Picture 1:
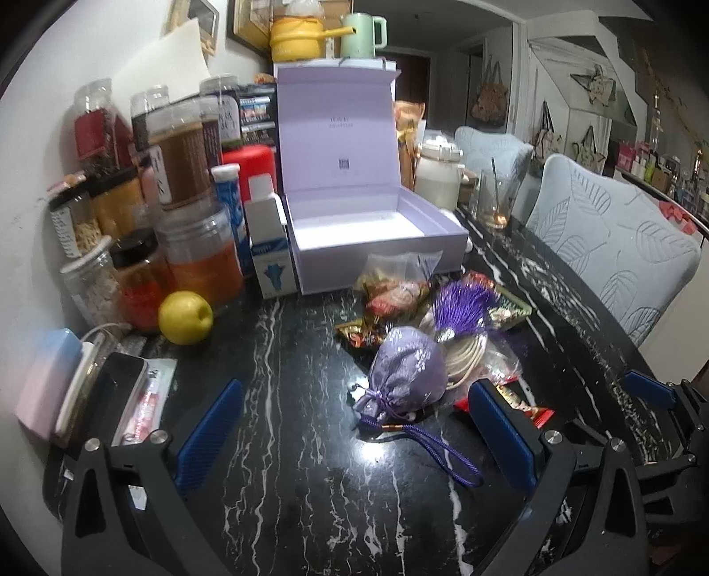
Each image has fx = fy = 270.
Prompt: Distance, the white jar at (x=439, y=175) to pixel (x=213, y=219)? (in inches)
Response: Close to 16.0 inches.

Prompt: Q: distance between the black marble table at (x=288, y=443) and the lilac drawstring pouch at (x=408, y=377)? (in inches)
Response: About 3.9 inches, straight-line.

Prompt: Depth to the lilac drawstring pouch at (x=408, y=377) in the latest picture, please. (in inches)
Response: I'd estimate 7.1 inches.

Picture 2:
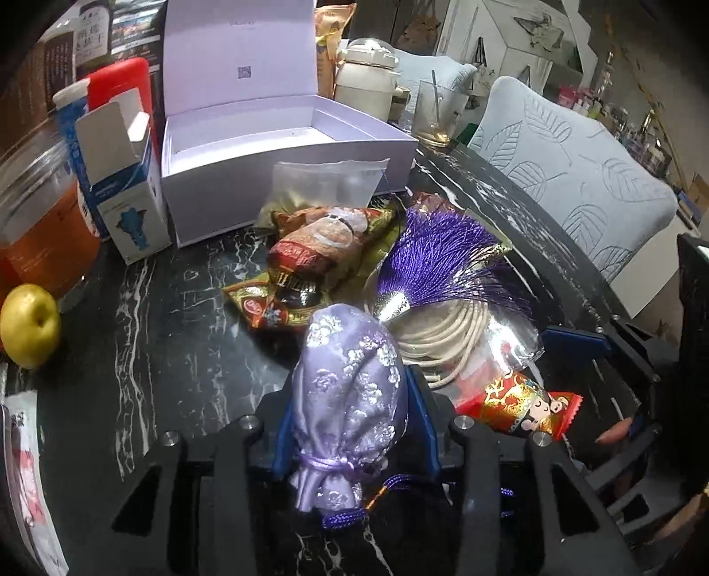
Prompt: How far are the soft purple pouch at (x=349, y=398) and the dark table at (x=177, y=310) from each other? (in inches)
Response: Straight line: 4.7 inches.

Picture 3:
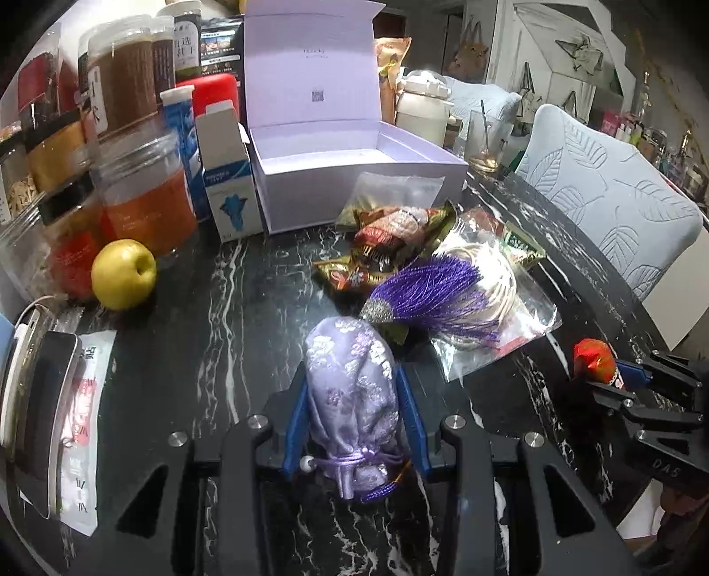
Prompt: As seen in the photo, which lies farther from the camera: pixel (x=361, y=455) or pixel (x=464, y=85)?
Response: Pixel (x=464, y=85) is further away.

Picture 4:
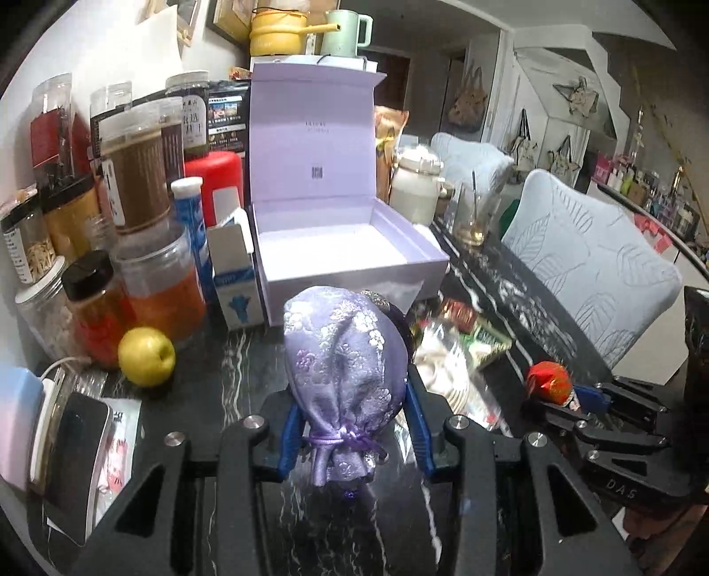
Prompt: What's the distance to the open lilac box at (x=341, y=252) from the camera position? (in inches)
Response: Somewhere near 16.0 inches.

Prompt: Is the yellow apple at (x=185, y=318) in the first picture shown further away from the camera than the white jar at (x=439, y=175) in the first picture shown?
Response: Nope

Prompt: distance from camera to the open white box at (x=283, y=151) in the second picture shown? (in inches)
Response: About 6.4 inches.

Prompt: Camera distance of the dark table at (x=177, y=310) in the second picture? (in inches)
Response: That's 5.4 inches.

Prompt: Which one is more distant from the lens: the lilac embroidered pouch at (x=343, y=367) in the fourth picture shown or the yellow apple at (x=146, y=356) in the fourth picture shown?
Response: Probably the yellow apple.

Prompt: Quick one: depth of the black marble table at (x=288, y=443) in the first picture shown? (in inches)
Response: I'd say 7.0 inches.

